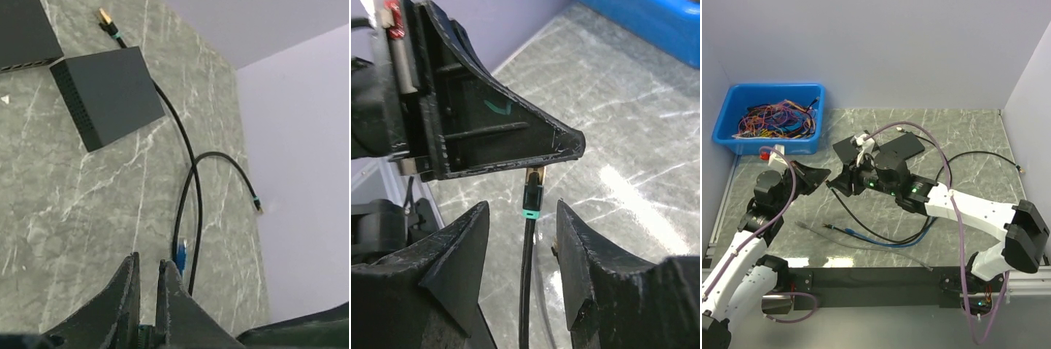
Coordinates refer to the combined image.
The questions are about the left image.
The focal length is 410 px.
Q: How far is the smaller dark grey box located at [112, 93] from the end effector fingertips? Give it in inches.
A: 14.7
